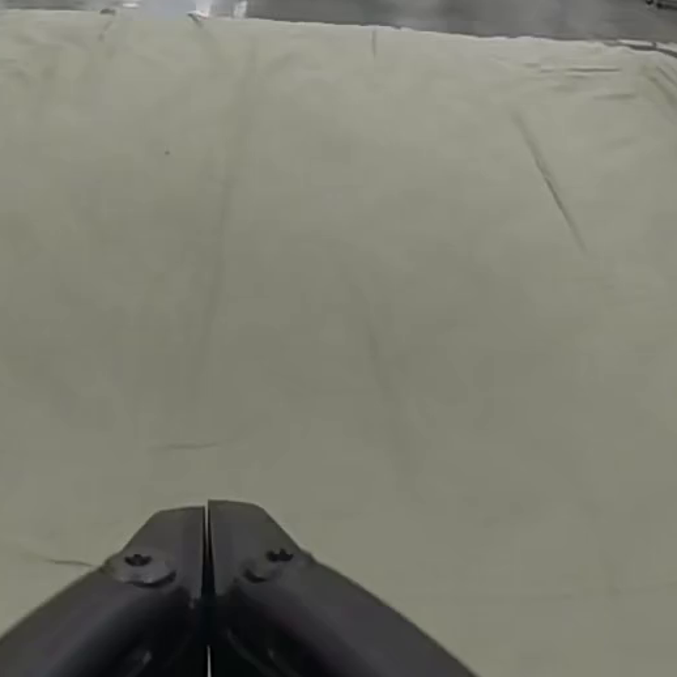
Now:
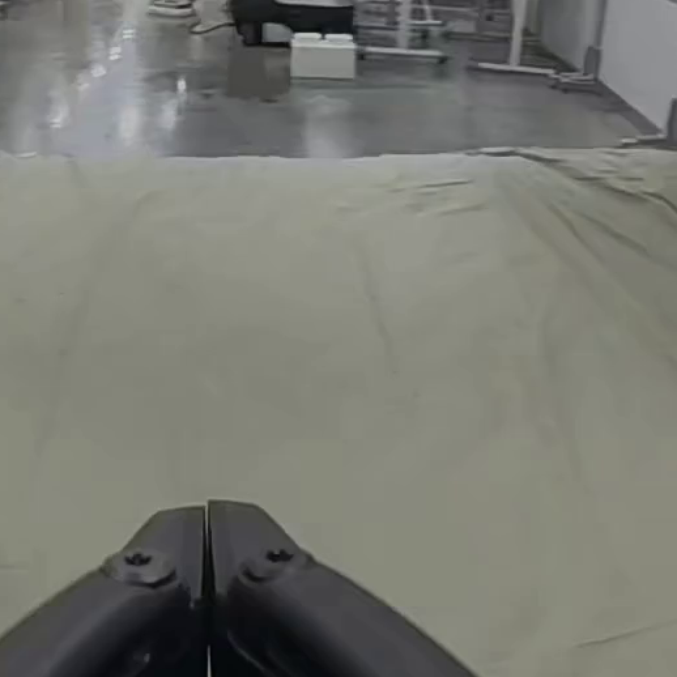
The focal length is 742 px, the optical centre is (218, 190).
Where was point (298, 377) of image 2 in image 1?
[485, 248]
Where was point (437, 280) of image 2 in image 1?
[607, 162]
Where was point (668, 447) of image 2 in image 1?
out of view
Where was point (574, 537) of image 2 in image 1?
out of view
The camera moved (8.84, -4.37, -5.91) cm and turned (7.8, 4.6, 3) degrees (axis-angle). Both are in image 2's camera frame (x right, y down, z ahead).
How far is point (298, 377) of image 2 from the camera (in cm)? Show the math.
In image 1: (485, 248)
Lens distortion: too large to triangulate
Depth ≈ 55.9 cm
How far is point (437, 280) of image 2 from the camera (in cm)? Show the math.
In image 1: (607, 162)
Lens distortion: too large to triangulate
Depth ≈ 69.1 cm
